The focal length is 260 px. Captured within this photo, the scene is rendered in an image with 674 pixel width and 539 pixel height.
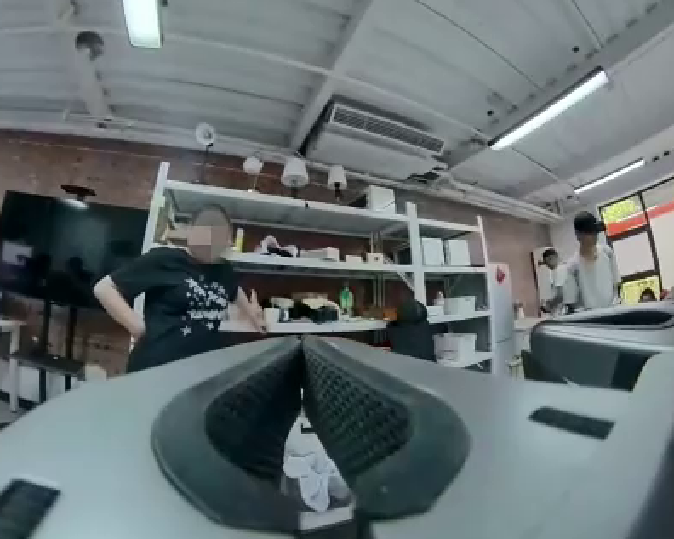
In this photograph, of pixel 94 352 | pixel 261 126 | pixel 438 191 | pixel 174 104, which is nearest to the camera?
pixel 94 352

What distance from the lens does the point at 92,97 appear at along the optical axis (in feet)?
4.173

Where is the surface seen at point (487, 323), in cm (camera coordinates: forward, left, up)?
(249.9, -150.7, -58.4)

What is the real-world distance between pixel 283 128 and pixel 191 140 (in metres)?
0.936

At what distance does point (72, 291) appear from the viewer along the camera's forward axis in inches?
44.95

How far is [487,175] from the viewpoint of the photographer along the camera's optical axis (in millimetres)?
3414

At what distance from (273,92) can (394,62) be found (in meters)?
1.044

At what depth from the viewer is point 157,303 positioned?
820 mm

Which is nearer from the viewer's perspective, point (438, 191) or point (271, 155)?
point (271, 155)

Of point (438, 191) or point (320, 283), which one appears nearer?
point (320, 283)

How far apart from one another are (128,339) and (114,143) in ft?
5.793

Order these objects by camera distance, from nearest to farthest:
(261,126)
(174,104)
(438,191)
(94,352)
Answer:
1. (94,352)
2. (174,104)
3. (261,126)
4. (438,191)

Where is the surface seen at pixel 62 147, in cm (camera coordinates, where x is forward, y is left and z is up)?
(135.9, 251.2, 100.2)

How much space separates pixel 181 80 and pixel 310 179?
1545mm

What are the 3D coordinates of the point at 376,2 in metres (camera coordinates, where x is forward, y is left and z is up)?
(0.950, -0.290, 1.438)

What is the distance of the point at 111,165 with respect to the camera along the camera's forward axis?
1608mm

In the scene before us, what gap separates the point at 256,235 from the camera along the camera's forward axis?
2.138m

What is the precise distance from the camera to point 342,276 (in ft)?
8.049

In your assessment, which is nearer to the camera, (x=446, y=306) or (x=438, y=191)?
(x=446, y=306)

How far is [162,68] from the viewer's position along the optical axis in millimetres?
1335

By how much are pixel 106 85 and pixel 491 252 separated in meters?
5.135

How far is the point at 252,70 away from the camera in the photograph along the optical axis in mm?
1536

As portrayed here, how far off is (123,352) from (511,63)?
3885mm
